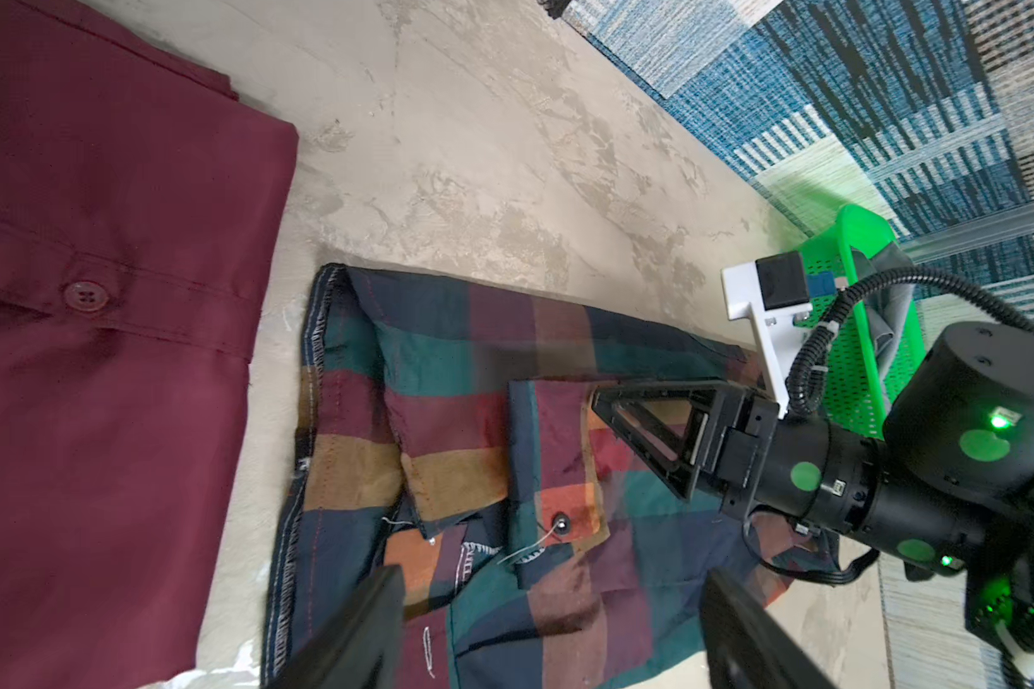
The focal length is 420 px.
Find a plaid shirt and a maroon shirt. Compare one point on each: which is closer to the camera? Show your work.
Plaid shirt: at (455, 443), depth ~ 26.9 cm
Maroon shirt: at (131, 174), depth ~ 18.2 cm
Compare the depths: 18.2 < 26.9
Closer: maroon shirt
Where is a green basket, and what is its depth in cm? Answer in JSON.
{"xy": [855, 403], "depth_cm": 55.1}
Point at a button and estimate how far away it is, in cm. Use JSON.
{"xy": [84, 295], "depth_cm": 16.7}
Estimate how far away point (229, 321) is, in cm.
20.0
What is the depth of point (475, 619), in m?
0.262
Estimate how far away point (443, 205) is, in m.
0.311
